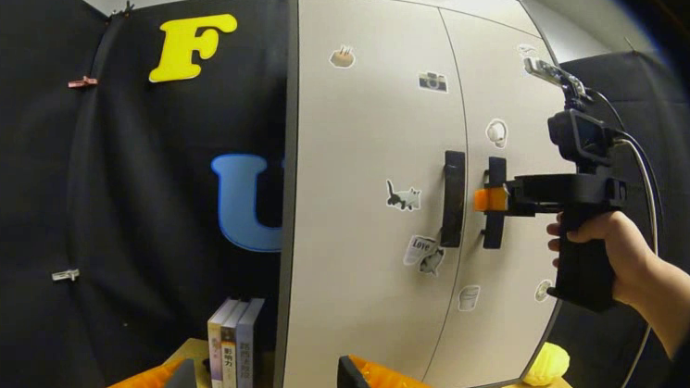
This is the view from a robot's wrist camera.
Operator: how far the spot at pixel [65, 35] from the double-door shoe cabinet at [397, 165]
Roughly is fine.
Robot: around 42 in
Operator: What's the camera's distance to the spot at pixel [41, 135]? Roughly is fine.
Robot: around 19 in
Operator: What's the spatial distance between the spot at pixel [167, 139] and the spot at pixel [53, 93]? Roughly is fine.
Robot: around 17 in
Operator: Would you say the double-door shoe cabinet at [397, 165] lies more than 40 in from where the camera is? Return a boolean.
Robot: false
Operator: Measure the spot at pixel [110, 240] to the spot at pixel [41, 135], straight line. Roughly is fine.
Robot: around 18 in
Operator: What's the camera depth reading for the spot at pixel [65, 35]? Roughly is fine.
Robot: around 19 in
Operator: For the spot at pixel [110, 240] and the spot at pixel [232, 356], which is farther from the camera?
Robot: the spot at pixel [110, 240]
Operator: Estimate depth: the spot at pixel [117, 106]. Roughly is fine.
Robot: around 27 in
